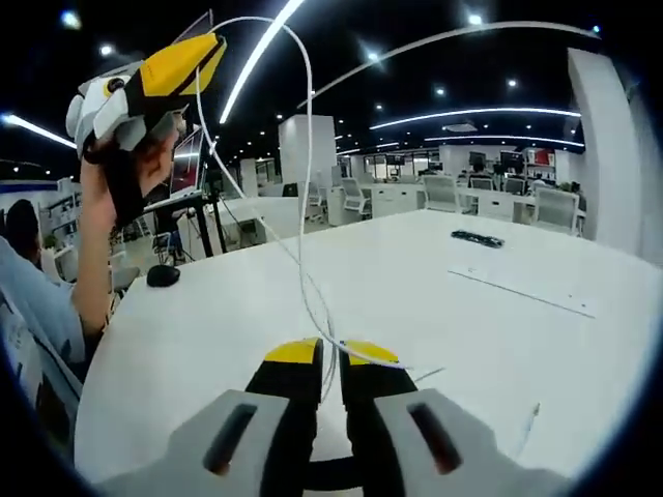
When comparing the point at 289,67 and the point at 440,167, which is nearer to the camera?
the point at 289,67

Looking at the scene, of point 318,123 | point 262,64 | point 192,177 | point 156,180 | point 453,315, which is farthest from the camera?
point 318,123

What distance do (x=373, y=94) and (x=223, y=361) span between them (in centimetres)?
510.0

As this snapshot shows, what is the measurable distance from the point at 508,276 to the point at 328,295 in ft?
1.04

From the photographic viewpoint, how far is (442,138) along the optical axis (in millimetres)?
4796

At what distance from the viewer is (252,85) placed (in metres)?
3.15

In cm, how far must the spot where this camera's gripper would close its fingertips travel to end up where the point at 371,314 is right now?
14.5

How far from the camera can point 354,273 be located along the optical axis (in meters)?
0.39

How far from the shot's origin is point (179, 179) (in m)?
0.71

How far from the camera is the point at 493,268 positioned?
33.1cm

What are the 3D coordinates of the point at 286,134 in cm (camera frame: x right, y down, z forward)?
(-110.2, -275.5, 480.1)

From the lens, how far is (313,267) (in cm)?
43.0

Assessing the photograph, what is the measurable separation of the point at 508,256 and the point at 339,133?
6.25 meters

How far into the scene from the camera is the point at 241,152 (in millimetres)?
5395

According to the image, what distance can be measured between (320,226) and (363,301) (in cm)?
390.0

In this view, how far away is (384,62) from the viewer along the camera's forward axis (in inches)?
102.02

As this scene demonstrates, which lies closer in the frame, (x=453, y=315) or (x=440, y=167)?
(x=453, y=315)

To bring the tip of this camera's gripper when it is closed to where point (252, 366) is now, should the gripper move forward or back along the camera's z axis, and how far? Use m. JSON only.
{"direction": "forward", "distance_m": 0.058}

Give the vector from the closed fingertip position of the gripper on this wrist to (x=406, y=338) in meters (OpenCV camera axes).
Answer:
(0.070, 0.044, 0.084)

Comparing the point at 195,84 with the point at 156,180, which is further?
the point at 156,180

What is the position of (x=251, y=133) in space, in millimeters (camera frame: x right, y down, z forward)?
(-2263, -3198, 5300)

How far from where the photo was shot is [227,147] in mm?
5252

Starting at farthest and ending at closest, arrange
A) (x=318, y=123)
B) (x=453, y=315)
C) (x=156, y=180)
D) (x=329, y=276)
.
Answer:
1. (x=318, y=123)
2. (x=329, y=276)
3. (x=453, y=315)
4. (x=156, y=180)

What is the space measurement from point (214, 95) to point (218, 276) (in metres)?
4.48

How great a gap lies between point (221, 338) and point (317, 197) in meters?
4.61

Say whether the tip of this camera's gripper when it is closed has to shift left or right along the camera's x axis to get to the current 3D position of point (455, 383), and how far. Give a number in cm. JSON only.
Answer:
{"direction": "right", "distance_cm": 9.6}

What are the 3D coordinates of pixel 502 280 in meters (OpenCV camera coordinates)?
(0.294, 0.058, 0.287)
